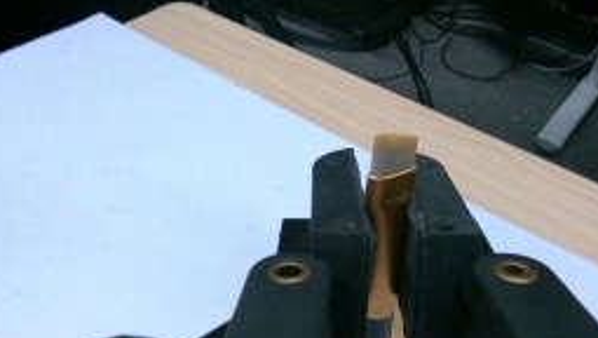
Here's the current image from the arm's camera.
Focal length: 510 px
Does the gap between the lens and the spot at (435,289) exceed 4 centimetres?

Yes.

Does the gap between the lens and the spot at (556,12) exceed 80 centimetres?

Yes.

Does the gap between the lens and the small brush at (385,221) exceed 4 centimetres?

Yes.

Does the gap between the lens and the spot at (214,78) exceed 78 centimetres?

No.

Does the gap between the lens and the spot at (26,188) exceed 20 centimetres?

Yes.

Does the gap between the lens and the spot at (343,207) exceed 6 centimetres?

Yes.

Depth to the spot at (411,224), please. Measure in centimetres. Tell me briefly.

Along the camera's viewing axis, the spot at (411,224) is 8.4 centimetres out.

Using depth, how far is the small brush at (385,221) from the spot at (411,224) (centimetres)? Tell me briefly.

From the small brush at (385,221) to the spot at (411,224) it is 0.7 centimetres.

